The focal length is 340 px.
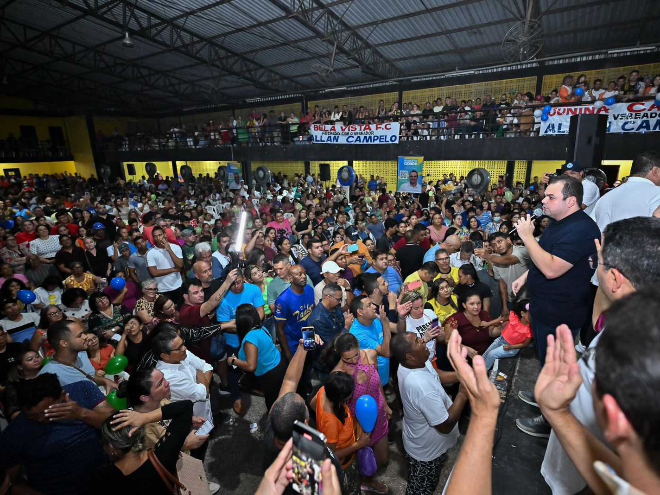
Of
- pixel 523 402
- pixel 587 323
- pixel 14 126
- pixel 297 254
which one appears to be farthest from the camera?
pixel 14 126

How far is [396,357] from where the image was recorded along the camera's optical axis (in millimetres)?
2496

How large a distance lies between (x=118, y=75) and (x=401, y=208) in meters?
16.9

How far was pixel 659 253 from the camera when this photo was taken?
1252 millimetres

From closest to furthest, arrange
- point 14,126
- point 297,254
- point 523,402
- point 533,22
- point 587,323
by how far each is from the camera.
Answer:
point 523,402
point 587,323
point 297,254
point 533,22
point 14,126

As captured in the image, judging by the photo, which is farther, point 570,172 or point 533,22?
point 533,22

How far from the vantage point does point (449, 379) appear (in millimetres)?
2936

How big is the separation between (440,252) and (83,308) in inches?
182

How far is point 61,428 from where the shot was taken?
7.19 ft

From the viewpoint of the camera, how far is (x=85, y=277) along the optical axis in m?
5.31

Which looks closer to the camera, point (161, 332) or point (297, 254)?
point (161, 332)

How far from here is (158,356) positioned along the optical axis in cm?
290

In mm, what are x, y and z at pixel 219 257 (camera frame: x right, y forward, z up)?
(-1737, 5463, -151)

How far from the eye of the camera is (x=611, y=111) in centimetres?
795

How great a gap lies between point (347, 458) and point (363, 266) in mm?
3345

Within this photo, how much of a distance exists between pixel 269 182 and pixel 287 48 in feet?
17.9

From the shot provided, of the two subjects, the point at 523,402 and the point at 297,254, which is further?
the point at 297,254

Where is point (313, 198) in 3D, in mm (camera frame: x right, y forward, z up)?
(-557, 11650, 1682)

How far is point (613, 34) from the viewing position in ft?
34.2

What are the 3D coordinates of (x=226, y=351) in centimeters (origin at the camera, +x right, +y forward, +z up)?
(-122, 410, -123)

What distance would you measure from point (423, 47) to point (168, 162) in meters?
23.0

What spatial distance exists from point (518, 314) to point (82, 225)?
956 centimetres

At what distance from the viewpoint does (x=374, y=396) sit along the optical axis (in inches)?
109
